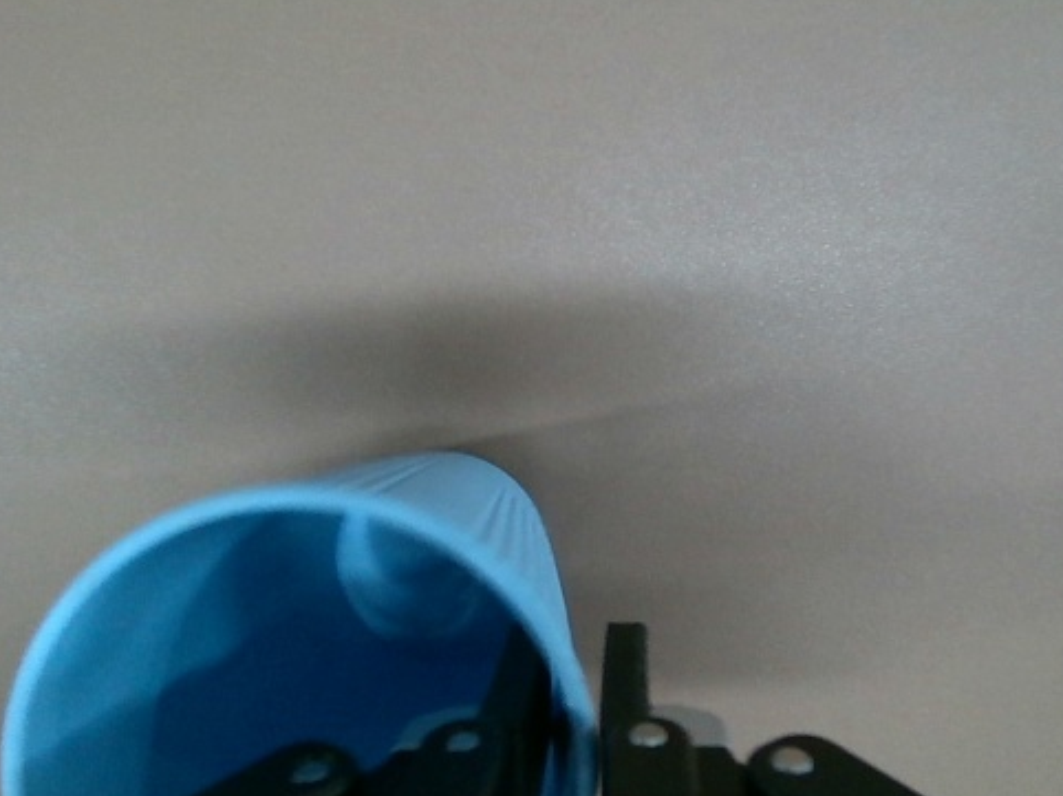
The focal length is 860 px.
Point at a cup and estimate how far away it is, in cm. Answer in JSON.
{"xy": [342, 609], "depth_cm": 21.2}
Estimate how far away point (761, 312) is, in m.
0.218
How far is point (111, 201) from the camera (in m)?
0.216
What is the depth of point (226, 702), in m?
0.168
